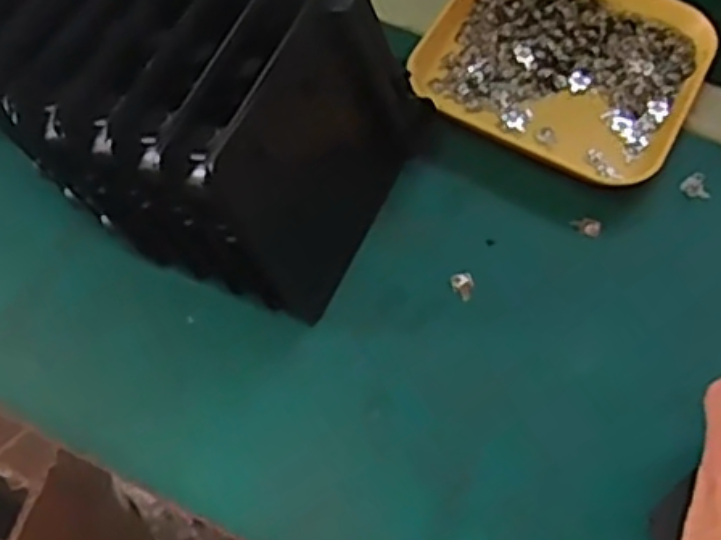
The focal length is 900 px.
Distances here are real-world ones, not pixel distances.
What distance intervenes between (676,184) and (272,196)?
225 mm

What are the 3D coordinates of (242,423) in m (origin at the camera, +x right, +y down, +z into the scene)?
(-0.056, 0.072, 0.427)

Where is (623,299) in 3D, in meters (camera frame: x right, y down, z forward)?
(0.130, 0.014, 0.463)

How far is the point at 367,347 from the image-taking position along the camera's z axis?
44.8cm

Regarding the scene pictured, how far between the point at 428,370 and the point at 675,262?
0.449ft

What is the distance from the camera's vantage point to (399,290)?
1.490 feet

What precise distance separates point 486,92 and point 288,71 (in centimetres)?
15.5

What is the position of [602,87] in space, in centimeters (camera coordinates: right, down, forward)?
(13.6, -10.4, 51.7)

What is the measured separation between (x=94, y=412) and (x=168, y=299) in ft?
0.21

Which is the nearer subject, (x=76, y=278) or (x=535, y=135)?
(x=76, y=278)

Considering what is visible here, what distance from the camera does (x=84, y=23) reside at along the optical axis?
40.5 cm

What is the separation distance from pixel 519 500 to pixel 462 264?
0.12m

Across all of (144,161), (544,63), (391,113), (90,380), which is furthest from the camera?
(544,63)

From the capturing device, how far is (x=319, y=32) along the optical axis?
1.330 ft

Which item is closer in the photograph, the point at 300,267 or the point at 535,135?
the point at 300,267

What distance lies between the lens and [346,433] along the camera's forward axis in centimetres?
44.0

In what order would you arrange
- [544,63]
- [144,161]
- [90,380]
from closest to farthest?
[144,161] < [90,380] < [544,63]

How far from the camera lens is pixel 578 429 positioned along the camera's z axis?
1.458ft

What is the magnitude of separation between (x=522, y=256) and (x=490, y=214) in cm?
2.8

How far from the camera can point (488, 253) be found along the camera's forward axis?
18.39 inches

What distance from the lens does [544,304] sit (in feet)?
1.50

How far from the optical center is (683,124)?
50.1 cm
